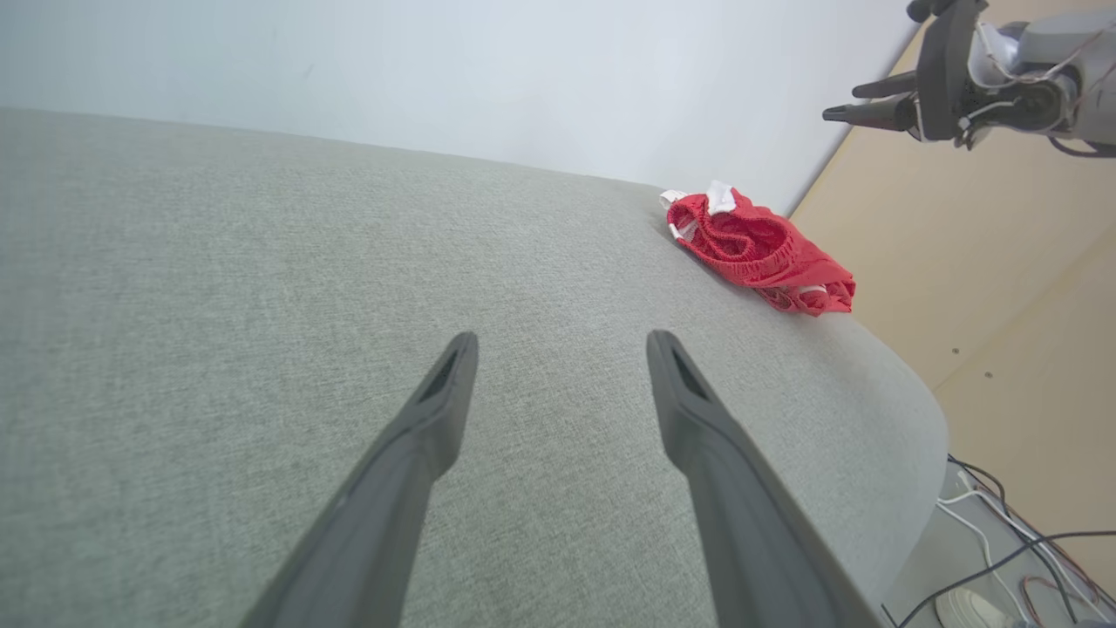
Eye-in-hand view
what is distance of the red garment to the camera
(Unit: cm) ~36.2 centimetres.
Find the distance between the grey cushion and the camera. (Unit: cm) ~17.5 centimetres.
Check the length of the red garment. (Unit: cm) ~19.5 centimetres.
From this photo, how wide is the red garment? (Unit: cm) ~6.3 centimetres.
